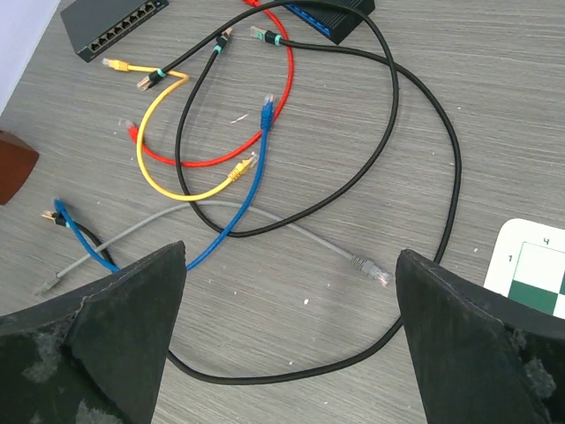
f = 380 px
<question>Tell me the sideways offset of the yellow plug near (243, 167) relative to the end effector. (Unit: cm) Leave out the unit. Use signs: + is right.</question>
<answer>-5.7</answer>
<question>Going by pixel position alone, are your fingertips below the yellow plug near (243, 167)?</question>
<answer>yes</answer>
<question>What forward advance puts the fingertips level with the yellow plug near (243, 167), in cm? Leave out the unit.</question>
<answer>24.4</answer>
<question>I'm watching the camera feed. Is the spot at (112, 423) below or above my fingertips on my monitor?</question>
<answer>below</answer>
